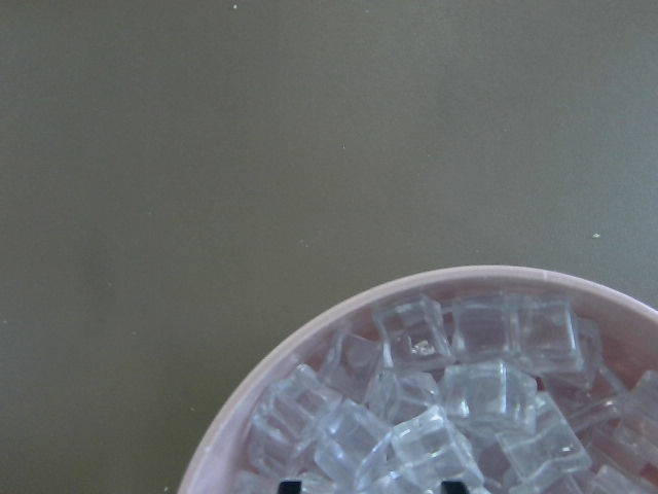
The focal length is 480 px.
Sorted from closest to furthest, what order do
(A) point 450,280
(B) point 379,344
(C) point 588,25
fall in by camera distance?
(A) point 450,280, (B) point 379,344, (C) point 588,25

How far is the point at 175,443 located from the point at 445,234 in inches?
6.75

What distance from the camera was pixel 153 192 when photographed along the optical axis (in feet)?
0.81

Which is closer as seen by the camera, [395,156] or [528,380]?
[528,380]

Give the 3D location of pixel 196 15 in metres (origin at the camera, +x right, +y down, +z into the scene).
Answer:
(-0.072, -0.123, 0.255)

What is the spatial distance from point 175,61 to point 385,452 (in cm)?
21.6

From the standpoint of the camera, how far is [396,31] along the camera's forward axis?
25.6 centimetres

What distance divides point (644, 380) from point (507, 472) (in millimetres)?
59

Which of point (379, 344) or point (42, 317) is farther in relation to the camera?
point (42, 317)

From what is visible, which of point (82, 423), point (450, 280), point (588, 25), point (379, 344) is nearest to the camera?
point (450, 280)

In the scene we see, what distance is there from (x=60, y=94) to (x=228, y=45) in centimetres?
9.2

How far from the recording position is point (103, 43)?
9.96 inches

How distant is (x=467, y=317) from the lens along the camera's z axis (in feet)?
0.55

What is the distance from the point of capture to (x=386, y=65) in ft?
0.83

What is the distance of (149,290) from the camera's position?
0.792 ft

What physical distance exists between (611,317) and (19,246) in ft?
0.88

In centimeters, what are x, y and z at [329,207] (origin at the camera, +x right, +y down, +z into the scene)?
(0.0, -2.0, 24.6)

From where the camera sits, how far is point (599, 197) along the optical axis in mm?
249

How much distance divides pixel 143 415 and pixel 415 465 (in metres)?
0.14

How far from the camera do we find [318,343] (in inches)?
6.90

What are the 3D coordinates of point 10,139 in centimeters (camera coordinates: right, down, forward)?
(-16.7, -5.5, 24.8)

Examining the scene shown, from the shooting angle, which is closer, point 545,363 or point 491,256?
point 545,363

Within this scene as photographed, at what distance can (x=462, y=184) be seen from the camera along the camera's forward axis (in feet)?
0.81
